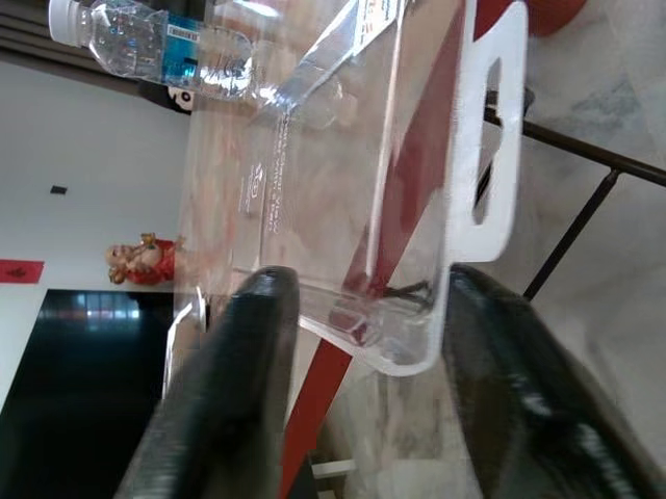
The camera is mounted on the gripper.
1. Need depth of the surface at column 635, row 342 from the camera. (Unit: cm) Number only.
80.5
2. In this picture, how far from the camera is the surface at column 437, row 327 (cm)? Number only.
9.9
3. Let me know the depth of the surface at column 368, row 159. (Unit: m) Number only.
0.140
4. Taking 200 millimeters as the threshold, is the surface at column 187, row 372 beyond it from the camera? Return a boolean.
False
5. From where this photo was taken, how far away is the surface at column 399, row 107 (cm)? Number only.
12.5
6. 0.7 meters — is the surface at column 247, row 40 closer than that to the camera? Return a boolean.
True
